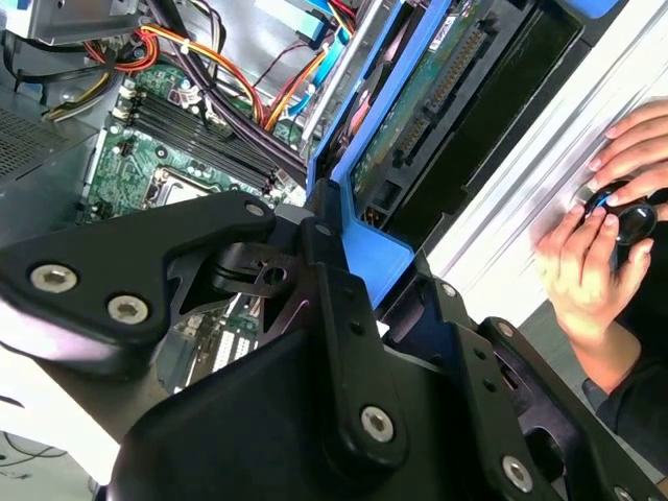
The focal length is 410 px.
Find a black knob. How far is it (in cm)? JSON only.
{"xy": [639, 216], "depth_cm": 39.3}
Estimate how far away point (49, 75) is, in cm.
35.0
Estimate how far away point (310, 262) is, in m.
0.10
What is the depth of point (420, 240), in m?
0.13
